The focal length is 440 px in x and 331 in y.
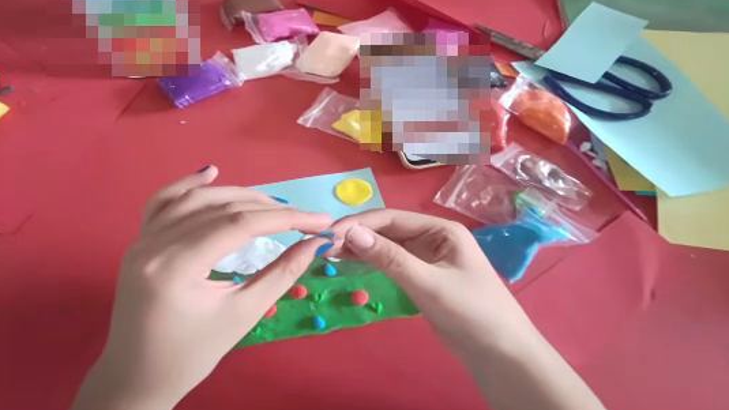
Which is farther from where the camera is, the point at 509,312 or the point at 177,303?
the point at 509,312

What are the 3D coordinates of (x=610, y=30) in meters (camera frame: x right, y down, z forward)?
(0.260, -0.242, 0.445)

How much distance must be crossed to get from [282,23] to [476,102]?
222 mm

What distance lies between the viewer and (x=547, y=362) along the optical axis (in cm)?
25.6

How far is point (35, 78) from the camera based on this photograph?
0.39 meters

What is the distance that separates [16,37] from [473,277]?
0.54 m

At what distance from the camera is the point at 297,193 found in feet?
1.23

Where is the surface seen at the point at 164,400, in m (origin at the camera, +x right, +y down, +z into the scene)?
(-0.086, 0.106, 0.212)

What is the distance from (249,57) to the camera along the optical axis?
402 millimetres

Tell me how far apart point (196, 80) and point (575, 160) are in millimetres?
360

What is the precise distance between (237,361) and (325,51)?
34.6 centimetres

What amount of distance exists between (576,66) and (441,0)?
176mm

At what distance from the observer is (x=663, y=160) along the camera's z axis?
402 millimetres

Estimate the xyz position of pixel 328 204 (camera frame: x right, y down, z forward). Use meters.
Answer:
(-0.031, -0.001, 0.375)

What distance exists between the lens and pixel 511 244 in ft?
1.17

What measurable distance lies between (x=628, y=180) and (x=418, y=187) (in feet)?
0.57

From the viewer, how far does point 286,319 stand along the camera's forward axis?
344 mm

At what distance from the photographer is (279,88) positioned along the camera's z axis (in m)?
0.41

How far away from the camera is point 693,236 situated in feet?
1.29
